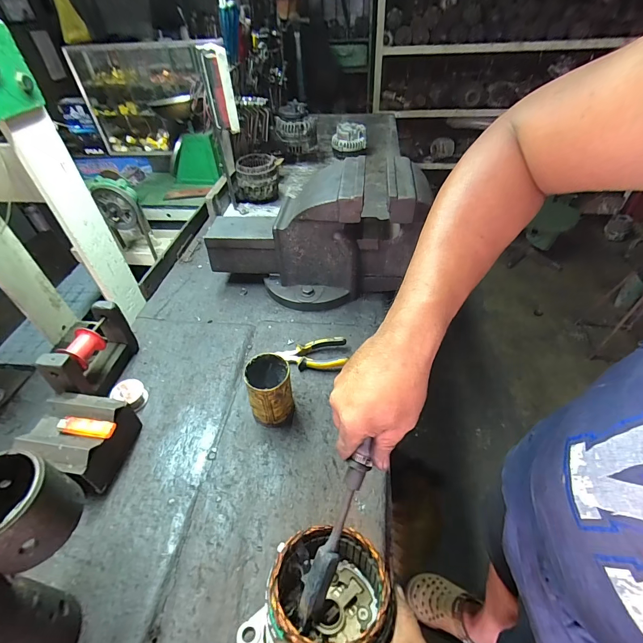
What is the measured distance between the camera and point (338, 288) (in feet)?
2.678

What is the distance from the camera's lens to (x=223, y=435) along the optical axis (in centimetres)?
59.7

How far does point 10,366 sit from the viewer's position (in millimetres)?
1241

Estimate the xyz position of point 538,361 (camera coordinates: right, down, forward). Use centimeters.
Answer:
(109.0, 20.3, 172.6)

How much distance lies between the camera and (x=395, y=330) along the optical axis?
325 mm

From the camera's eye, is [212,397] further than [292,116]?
No

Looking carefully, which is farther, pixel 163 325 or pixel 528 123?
pixel 163 325

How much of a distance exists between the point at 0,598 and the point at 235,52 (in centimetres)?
127.8

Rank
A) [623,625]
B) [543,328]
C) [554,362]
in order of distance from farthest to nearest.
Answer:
[543,328]
[554,362]
[623,625]

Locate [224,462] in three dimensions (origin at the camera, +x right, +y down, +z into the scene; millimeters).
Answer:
(-159, 231, 563)

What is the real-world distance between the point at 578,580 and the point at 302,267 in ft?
2.148

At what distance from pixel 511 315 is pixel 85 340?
1.963 m

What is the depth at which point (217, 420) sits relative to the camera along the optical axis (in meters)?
0.617

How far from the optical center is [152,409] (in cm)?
63.5

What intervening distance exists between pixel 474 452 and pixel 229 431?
117.6 centimetres

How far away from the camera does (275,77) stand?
1350 mm

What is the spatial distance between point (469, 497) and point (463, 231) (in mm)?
1262

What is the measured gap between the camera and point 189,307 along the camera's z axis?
849 mm

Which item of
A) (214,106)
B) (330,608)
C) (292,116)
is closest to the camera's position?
(330,608)

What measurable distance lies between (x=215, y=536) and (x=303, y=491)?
0.136m

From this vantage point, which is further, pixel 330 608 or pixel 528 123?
pixel 330 608

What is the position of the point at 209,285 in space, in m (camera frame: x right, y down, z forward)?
(-0.294, -0.094, 0.906)

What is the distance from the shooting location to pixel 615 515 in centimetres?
26.6
